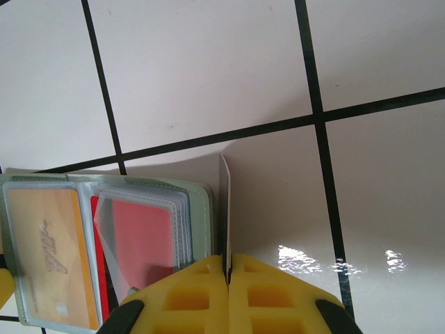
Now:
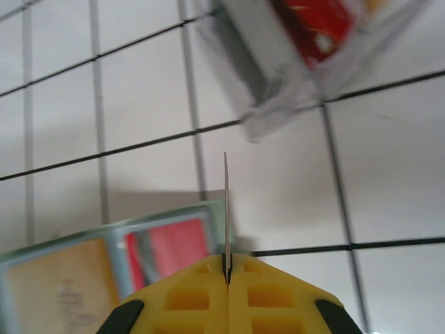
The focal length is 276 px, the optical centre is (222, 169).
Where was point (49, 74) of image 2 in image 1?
out of view
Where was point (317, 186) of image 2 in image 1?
[266, 21]
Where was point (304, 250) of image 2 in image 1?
[247, 132]
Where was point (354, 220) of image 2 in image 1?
[327, 71]
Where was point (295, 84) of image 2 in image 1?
out of view
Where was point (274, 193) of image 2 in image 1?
[199, 45]
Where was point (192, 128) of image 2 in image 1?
out of view
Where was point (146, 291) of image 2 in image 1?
on the gripper
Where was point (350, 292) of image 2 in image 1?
[316, 189]
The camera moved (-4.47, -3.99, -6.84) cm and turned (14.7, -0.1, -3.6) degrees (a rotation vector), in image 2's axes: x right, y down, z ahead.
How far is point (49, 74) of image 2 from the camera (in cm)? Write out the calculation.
In image 1: out of view, so can't triangulate
Depth ≈ 29.4 cm
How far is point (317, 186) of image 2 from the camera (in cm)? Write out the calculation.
In image 1: (266, 21)
Lens distortion: small
Corrected for the turn = (266, 21) rotated by (-14.7, 0.1, 3.6) degrees = (269, 105)
Shift in y = 105 - 186 = -81 px
Pixels from centre = 105 - 169 = -64 px
Depth = (focal length * move down - pixels from centre * move ahead) / shift = (276 * (-3.99) - (-64) * (-6.84)) / (-81) = (-1101.24 - 437.76) / (-81) = -1539 / (-81) = 19.0 cm
